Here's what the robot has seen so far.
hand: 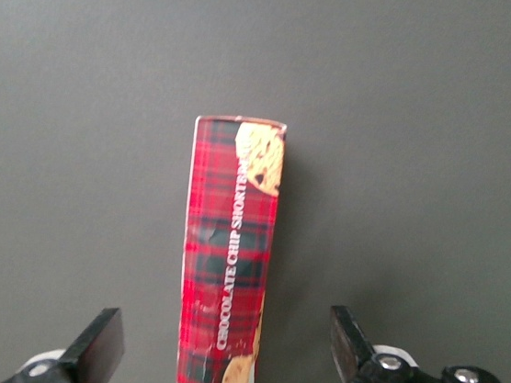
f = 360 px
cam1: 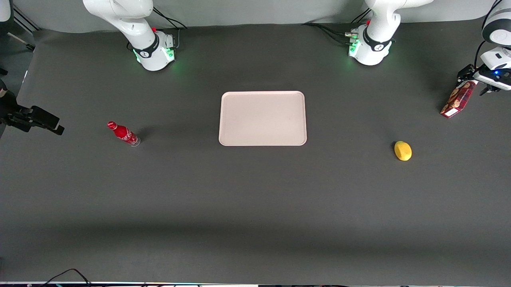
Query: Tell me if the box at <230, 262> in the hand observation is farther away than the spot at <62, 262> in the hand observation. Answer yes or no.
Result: no
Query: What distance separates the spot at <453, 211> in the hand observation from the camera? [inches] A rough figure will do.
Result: around 10 in
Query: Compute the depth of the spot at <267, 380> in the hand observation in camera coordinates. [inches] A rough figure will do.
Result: around 10 in
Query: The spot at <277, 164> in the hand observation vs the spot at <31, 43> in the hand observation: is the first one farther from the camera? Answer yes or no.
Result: no
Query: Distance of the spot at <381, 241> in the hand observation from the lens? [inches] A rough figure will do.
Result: around 10 in
